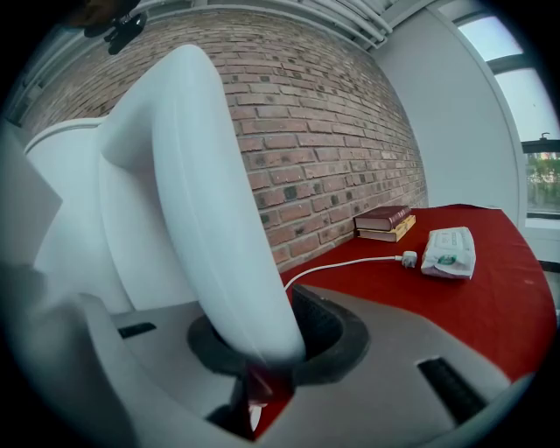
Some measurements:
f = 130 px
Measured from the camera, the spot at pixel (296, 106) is 40.2 centimeters away.
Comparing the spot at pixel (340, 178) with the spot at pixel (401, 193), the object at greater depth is the spot at pixel (401, 193).
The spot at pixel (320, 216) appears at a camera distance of 44.9 centimeters.
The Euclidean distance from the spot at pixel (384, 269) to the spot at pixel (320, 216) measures 25.6 centimeters.
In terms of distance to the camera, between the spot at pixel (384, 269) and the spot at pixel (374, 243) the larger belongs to the spot at pixel (374, 243).
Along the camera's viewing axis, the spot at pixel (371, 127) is 56.1 centimeters out.
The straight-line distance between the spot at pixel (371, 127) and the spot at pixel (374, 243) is 66.1 centimeters.
